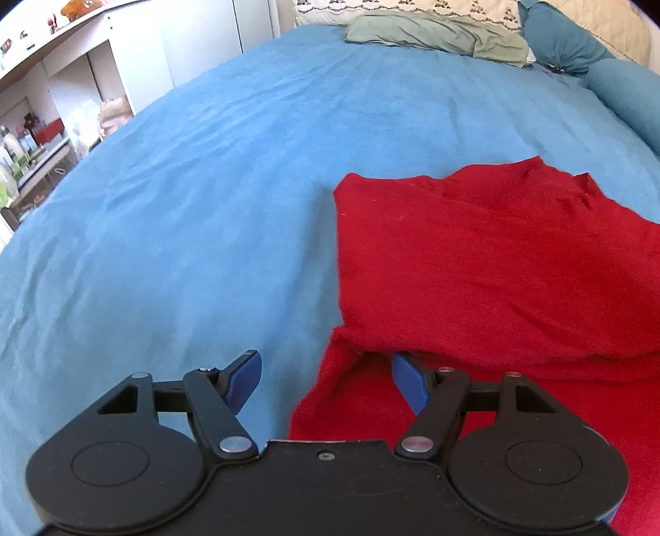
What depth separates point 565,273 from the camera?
0.541 feet

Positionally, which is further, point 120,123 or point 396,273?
point 120,123

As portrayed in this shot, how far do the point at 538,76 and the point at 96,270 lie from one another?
1108 mm

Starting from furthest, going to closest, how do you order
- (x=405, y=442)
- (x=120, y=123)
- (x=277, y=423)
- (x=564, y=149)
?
(x=120, y=123) → (x=564, y=149) → (x=277, y=423) → (x=405, y=442)

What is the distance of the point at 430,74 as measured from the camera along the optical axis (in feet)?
1.588

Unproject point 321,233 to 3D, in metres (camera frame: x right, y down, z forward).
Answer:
(-0.004, -0.037, 0.216)

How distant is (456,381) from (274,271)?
13.6 centimetres

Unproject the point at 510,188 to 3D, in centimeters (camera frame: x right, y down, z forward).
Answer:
(16.5, -8.7, 23.1)

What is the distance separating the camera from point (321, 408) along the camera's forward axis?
14.1cm

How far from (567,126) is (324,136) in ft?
1.461

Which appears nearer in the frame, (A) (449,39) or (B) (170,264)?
(B) (170,264)

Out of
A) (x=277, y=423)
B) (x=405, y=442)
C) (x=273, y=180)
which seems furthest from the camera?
(x=273, y=180)

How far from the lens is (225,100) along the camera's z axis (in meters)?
0.416

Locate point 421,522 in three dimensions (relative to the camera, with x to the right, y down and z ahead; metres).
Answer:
(0.016, 0.040, 0.039)

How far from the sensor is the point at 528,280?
162 millimetres

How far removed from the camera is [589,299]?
0.152 m

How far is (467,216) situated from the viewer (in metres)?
0.192

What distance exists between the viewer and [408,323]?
14.4 centimetres

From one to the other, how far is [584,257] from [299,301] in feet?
0.690

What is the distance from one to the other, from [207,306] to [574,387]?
23.1 cm

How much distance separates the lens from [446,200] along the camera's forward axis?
0.206 meters

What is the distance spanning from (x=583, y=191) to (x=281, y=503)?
1.202ft

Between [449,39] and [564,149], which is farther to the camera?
[449,39]
